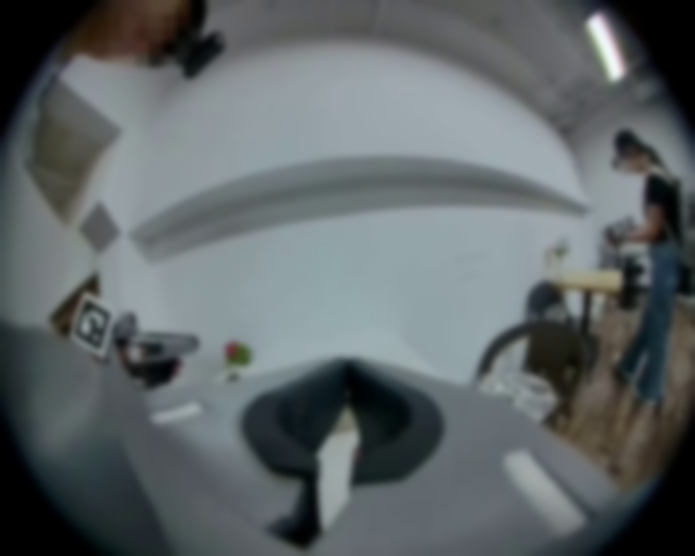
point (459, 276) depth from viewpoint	71 cm
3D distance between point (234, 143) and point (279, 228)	41 cm
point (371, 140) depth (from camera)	51 cm
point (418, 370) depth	44 cm
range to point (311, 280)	65 cm
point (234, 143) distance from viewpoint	46 cm
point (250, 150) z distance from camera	47 cm
